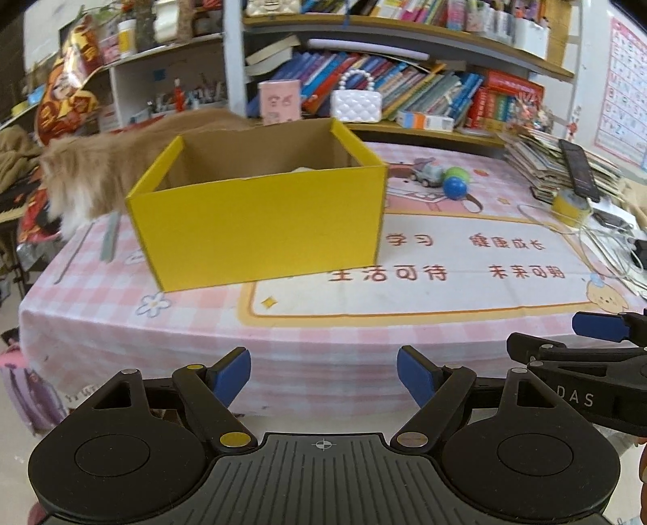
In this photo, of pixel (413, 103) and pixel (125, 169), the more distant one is pixel (413, 103).
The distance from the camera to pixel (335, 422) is 31.4cm.
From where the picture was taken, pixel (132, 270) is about 32.1cm away.
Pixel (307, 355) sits 26.3cm from the camera.
